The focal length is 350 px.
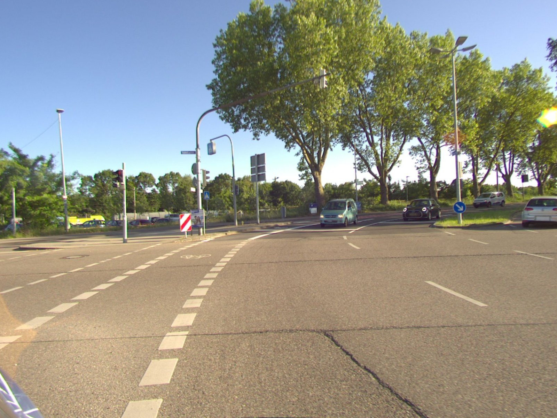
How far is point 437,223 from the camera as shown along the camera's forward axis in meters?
19.3

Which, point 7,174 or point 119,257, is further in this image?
point 7,174

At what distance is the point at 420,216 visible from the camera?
22590 mm

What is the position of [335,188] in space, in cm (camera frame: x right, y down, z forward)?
(843, -298, 5159)

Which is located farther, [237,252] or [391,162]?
[391,162]

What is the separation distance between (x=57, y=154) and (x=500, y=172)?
64.8 m

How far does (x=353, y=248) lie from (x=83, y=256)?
28.3ft

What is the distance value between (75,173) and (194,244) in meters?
20.7

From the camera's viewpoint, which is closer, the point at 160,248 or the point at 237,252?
the point at 237,252

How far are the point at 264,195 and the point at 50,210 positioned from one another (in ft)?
90.0

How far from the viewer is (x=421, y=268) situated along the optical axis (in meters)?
7.35

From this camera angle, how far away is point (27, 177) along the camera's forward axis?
2670 cm

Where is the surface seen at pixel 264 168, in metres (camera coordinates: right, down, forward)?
(-0.93, -2.63, 23.40)

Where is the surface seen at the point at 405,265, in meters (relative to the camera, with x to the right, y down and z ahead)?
(2.79, 1.22, 7.65)

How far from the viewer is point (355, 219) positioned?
2243 cm

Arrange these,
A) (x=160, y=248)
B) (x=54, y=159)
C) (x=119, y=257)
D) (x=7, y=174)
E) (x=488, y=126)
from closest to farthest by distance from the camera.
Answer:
1. (x=119, y=257)
2. (x=160, y=248)
3. (x=7, y=174)
4. (x=54, y=159)
5. (x=488, y=126)

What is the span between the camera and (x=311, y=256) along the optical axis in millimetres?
9364

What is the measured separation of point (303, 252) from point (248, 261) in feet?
6.34

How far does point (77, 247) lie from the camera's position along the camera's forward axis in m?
14.8

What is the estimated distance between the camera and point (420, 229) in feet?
56.1

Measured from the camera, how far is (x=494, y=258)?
27.2 feet

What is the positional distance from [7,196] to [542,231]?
105 feet

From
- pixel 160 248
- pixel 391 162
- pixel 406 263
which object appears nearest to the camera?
pixel 406 263
